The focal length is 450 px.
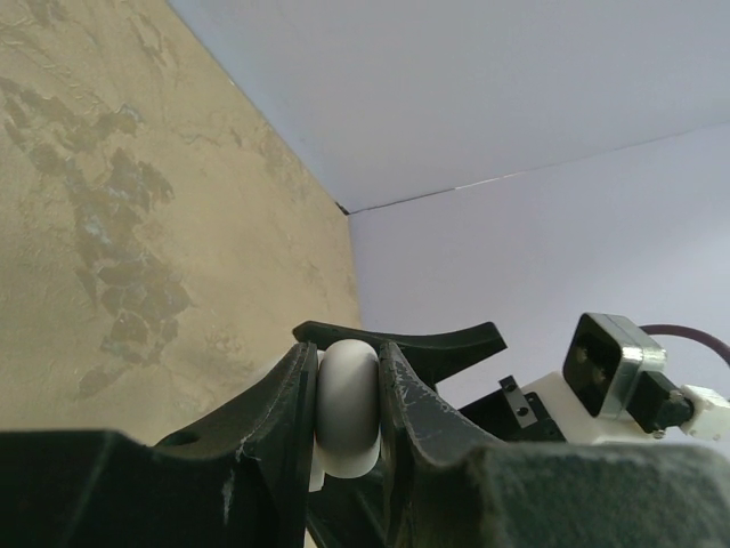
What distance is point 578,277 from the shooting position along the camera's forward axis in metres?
0.757

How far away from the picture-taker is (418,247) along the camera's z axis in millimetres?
850

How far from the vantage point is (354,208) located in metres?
0.883

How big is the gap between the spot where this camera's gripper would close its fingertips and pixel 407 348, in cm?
11.2

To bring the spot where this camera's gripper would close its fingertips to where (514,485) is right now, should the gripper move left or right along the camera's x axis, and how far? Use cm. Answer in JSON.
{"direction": "right", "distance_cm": 1.8}

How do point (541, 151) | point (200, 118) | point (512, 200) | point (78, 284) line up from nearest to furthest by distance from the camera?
point (78, 284) → point (200, 118) → point (541, 151) → point (512, 200)

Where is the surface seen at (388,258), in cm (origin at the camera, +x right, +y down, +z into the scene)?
(3.4, -3.7, 85.8)

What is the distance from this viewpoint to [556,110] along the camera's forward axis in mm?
666

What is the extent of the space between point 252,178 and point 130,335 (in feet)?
0.853

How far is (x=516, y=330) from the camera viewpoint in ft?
2.499

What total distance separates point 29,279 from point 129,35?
0.705ft

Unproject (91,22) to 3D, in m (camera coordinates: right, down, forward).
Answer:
(-0.188, -0.172, 0.295)

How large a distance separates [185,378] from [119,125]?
0.595 ft

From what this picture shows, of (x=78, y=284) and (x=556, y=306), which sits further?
(x=556, y=306)

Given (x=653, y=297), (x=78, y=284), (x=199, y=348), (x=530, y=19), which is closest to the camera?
(x=78, y=284)

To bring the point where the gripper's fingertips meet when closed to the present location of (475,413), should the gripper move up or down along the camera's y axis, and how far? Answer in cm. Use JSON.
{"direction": "down", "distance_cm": 5.1}

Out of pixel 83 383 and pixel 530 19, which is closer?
pixel 83 383

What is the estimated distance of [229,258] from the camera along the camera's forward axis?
409 millimetres

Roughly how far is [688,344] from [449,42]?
58.2cm

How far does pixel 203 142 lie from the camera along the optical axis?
40.4 centimetres

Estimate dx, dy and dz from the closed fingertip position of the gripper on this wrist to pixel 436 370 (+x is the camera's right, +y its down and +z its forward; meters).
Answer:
(0.047, 0.030, 0.113)

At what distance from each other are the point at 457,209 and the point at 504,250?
0.121m

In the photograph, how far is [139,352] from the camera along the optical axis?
27.9cm

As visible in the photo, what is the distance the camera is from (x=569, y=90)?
24.79 inches

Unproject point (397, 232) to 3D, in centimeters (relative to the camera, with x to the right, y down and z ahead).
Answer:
(5.2, -8.9, 87.0)

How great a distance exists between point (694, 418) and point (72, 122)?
362mm

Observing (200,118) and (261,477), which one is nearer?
(261,477)
